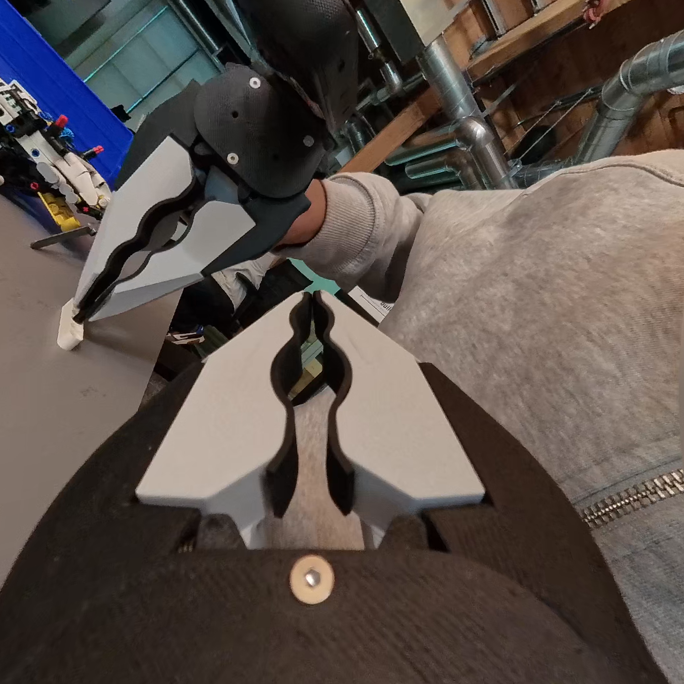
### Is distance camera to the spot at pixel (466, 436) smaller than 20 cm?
yes

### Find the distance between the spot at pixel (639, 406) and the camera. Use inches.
approximately 6.4 in

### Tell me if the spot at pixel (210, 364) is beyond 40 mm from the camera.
yes

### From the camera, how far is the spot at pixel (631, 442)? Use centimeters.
approximately 15.8 cm

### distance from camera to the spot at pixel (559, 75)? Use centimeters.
approximately 278.4 cm

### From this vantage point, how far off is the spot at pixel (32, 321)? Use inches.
approximately 6.6 in

